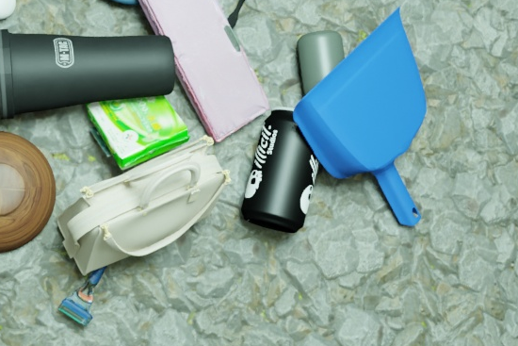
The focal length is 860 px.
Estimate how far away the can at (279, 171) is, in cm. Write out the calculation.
Endpoints: (291, 111), (259, 226)
Real size ≈ 15.1 cm
Size in pixels = √((291 − 259)² + (226 − 111)²) = 119 px
Distance from the camera = focal length × real size / size in pixels = 860 × 15.1 / 119 = 109.1 cm
